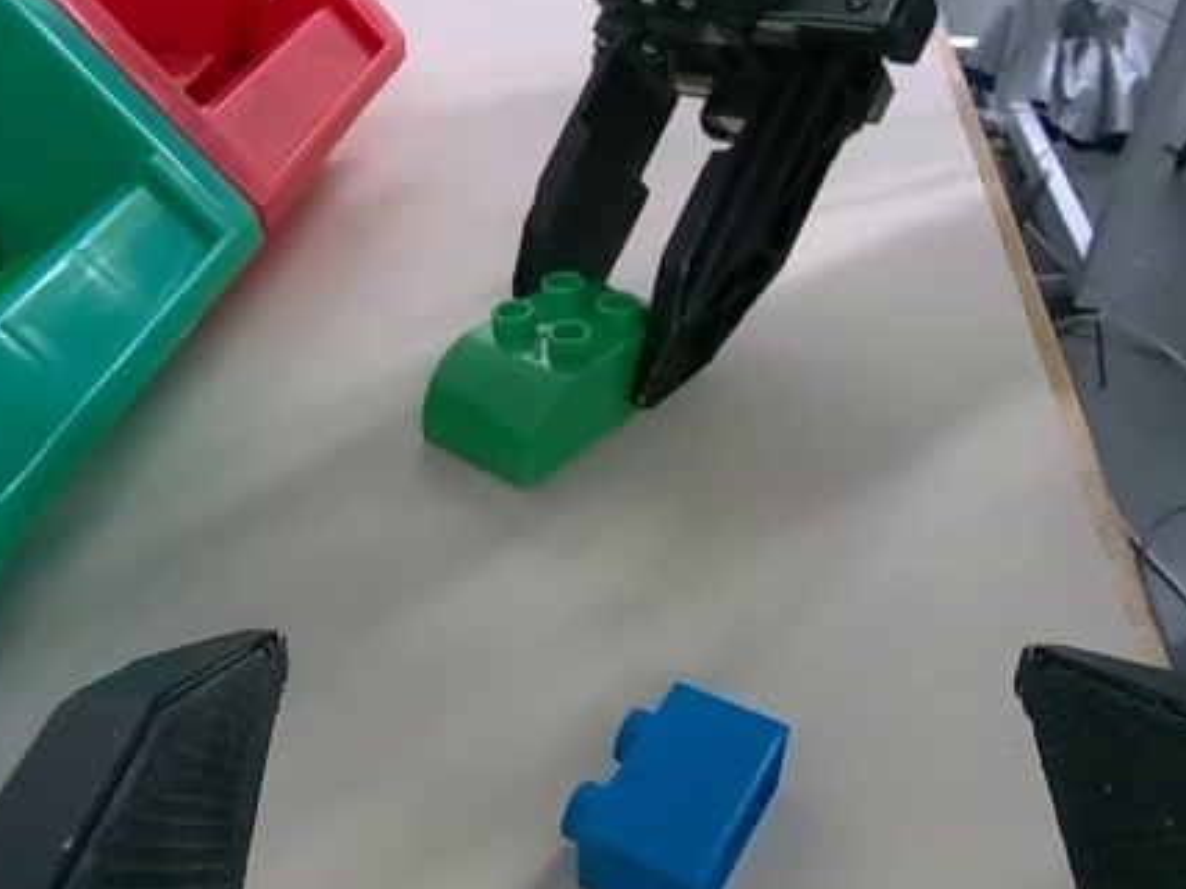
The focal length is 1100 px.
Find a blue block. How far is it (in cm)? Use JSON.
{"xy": [663, 837], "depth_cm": 16.0}
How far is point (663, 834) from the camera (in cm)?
16.0
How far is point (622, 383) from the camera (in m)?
0.25
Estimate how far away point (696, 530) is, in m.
0.23
